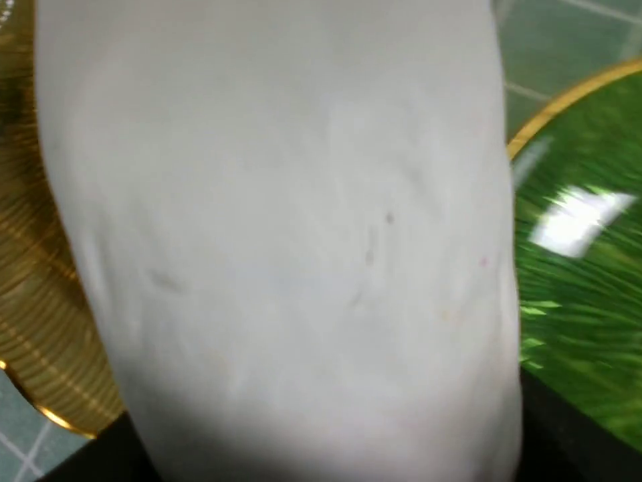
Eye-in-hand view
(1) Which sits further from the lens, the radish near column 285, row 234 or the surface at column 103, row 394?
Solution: The surface at column 103, row 394
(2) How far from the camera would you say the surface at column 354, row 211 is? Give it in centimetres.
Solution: 7.1 centimetres
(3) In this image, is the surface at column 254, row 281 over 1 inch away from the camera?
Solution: Yes
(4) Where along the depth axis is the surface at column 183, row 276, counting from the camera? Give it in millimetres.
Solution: 69 millimetres
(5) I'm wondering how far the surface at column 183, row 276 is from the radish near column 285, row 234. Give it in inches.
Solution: 0.5 inches
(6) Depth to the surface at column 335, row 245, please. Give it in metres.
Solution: 0.070 metres
